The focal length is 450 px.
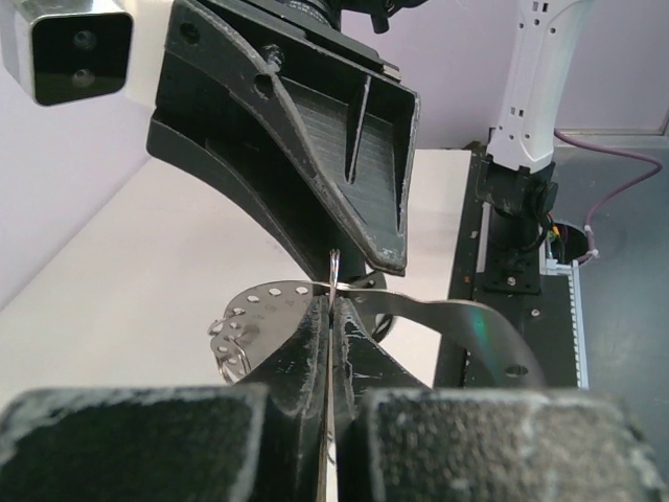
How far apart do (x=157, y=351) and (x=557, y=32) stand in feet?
2.01

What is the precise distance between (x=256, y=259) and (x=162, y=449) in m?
0.70

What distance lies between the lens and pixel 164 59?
0.593 ft

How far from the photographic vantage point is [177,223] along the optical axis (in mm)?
831

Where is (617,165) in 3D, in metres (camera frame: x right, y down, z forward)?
(0.464, -0.140, 0.730)

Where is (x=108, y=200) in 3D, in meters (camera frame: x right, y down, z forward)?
(-0.470, -0.105, 0.930)

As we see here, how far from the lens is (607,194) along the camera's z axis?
686 mm

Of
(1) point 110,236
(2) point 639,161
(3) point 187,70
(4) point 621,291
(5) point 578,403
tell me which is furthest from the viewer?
(1) point 110,236

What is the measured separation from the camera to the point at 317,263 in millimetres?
176

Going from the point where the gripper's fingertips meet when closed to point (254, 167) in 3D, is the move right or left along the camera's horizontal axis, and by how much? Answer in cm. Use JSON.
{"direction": "left", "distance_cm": 3.3}

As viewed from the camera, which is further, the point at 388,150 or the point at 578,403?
the point at 388,150

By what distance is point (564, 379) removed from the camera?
0.49 m

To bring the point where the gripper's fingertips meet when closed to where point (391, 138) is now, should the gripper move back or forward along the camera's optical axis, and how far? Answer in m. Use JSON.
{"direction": "forward", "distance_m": 0.039}

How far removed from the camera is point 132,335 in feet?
2.14

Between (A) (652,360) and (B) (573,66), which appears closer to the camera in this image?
(A) (652,360)

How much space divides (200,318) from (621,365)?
21.13 inches

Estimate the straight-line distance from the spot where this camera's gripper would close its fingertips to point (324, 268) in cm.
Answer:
2.9

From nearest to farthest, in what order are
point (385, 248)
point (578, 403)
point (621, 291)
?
1. point (578, 403)
2. point (385, 248)
3. point (621, 291)

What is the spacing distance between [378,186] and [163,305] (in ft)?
1.95

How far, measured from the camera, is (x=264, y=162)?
194 mm

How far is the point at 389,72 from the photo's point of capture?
0.19 metres

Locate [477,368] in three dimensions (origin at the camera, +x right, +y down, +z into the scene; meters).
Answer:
(0.165, 0.136, 0.518)

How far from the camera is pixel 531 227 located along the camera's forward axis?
595mm

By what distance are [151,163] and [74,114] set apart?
0.19 m

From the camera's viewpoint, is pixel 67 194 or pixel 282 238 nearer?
pixel 282 238

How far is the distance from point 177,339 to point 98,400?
0.64 metres

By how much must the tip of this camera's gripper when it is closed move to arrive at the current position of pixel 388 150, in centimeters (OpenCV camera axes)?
(2.3, -6.0, 3.5)
